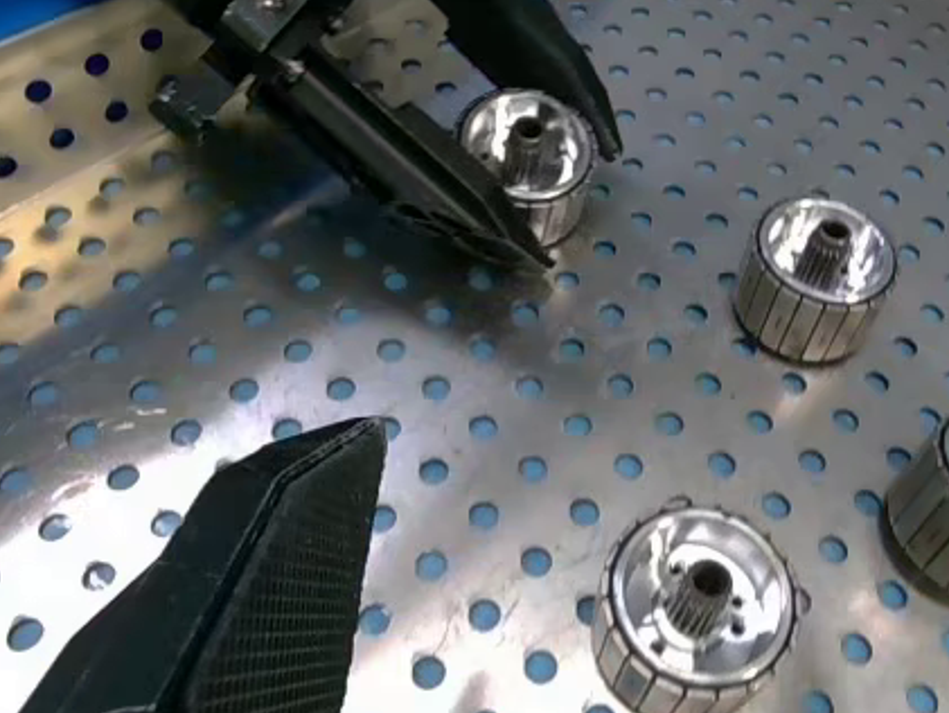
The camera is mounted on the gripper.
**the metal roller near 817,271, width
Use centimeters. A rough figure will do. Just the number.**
3

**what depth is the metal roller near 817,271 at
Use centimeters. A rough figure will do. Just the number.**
21

